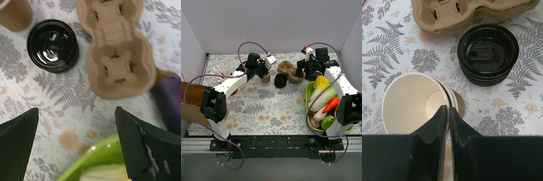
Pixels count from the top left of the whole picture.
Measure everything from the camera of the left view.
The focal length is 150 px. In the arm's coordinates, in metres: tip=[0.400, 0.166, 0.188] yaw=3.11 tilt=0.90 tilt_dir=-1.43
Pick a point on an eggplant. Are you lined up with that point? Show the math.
Eggplant: pixel (178, 109)
Spot straight below the gripper: (94, 101)
Gap right in the picture ≈ 0.137 m
Gap up in the picture ≈ -0.007 m
Picture right, in the arm's axes = (cos(yaw), sin(yaw)) = (cos(3.11), sin(3.11)) = (-1.000, 0.032)
Picture up, in the arm's axes = (-sin(yaw), cos(yaw)) = (-0.032, -1.000)
Move = gap right * picture right + gap up * picture up = 0.137 * (-1.000, 0.032) + (-0.007) * (-0.032, -1.000) = (-0.137, 0.011) m
New position = tip + move = (0.400, 0.166) + (-0.137, 0.011) = (0.263, 0.177) m
Length of the move = sqrt((-0.137)^2 + 0.011^2) = 0.137 m
Lined up (within 0.02 m)? 0.137 >= 0.02, so no
